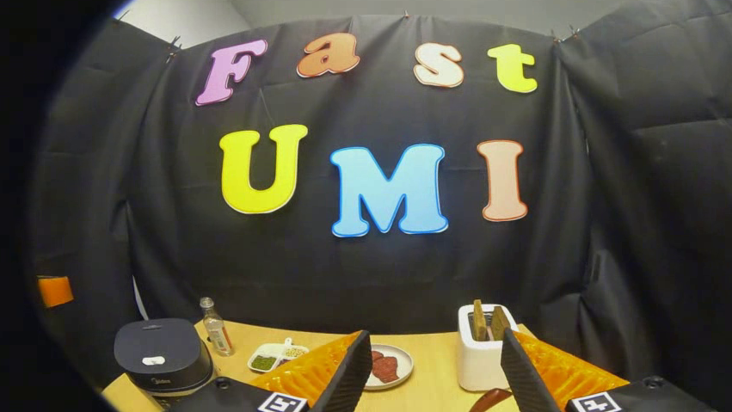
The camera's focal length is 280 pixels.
The spot at pixel <618, 70> has a depth from the camera of fifty-three centimetres.
In camera coordinates, the white chopstick holder at pixel <479, 361> has a depth of forty-two centimetres.
The camera sees the spot at pixel <306, 365> at a depth of ten centimetres.
